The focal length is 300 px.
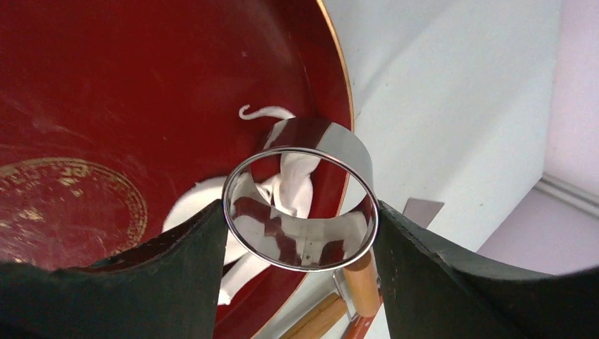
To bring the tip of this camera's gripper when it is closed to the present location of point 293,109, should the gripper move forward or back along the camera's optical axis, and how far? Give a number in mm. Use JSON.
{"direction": "forward", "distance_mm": 28}

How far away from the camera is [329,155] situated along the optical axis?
0.372 feet

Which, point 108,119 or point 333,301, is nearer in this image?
point 108,119

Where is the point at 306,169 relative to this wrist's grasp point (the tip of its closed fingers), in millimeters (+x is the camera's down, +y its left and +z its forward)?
(-18, -3, 48)

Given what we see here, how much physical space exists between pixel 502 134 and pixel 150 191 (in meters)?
0.388

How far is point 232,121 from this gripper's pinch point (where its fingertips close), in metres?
0.058

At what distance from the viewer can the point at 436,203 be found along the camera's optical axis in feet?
1.169

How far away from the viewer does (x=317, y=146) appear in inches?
4.57

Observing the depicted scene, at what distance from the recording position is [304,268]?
0.144 meters

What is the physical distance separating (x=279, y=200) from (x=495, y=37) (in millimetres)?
232

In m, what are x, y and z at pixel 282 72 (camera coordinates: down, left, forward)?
(-0.053, 0.010, 0.162)

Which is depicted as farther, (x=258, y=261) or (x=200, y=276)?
(x=258, y=261)

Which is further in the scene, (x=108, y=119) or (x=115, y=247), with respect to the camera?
(x=115, y=247)

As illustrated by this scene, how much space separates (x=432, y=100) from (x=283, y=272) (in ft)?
0.606

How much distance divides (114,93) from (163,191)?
0.178 ft

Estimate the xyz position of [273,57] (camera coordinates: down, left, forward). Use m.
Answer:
(-0.058, 0.015, 0.155)

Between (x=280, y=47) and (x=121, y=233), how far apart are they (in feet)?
0.412

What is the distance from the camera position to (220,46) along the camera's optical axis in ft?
0.454

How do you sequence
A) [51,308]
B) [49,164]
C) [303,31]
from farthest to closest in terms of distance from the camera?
[303,31] > [49,164] > [51,308]

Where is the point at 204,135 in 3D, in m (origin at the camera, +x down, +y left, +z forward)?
(-0.018, 0.050, 0.155)

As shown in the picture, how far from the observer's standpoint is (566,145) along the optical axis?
446 mm

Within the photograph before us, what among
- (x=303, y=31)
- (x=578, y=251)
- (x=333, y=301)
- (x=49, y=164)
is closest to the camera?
(x=49, y=164)

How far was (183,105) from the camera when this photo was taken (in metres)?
0.142

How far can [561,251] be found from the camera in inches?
20.53

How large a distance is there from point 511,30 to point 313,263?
0.273 meters

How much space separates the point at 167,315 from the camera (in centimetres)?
7.8

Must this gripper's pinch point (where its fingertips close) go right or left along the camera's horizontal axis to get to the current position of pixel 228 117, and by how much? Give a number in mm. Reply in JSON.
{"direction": "left", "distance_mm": 38}
